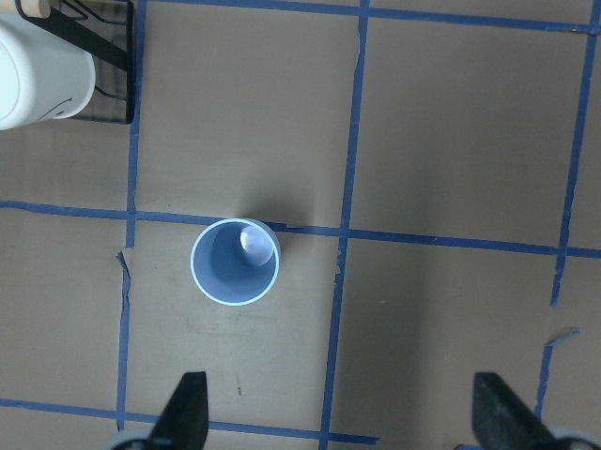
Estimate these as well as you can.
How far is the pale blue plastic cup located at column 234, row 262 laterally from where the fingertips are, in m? Left by 0.090 m.
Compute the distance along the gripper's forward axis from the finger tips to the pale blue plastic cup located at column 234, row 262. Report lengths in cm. 31.5 cm.
